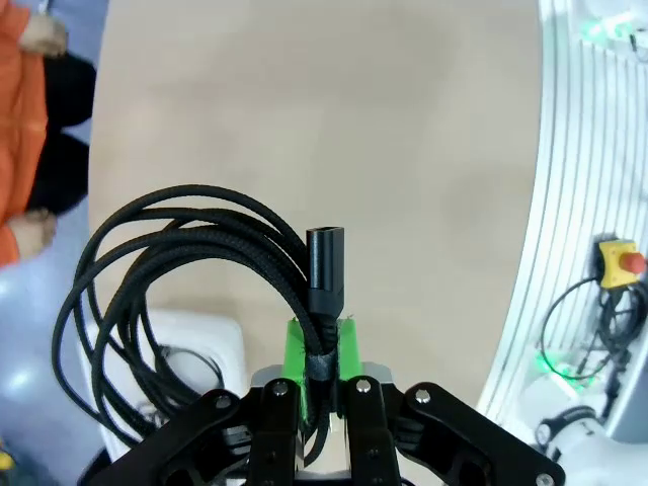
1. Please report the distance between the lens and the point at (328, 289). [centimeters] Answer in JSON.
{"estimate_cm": 12.4}
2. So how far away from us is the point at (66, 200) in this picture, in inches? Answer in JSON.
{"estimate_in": 26.2}
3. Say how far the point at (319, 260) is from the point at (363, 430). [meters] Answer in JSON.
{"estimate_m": 0.057}
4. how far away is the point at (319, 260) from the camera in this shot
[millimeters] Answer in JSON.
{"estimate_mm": 123}
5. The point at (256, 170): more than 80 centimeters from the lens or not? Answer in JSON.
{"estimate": false}
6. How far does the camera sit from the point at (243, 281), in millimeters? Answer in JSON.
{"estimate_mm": 464}
